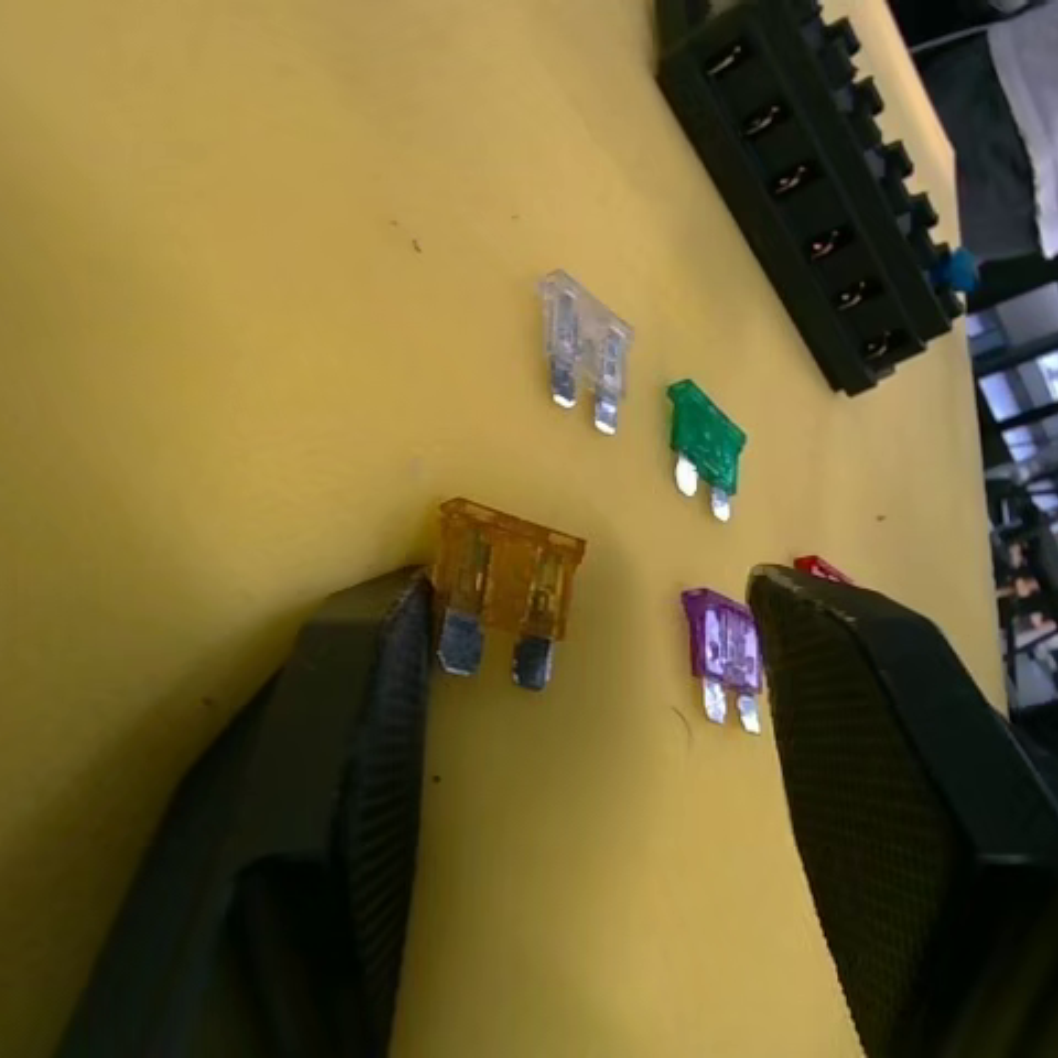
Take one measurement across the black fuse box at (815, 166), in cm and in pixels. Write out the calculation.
Actual span ≈ 3.6 cm
Opposite edges: (732, 211), (878, 132)
Span in pixels = √((878 − 732)² + (211 − 132)²) = 166 px
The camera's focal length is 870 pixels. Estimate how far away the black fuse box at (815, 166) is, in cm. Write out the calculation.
Depth = focal length × actual span / span in pixels = 870 × 3.6 / 166 = 18.9 cm
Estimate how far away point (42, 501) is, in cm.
6.6
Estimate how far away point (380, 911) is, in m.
0.061
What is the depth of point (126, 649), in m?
0.068
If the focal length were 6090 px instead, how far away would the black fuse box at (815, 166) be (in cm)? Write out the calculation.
Depth = focal length × actual span / span in pixels = 6090 × 3.6 / 166 = 132.1 cm
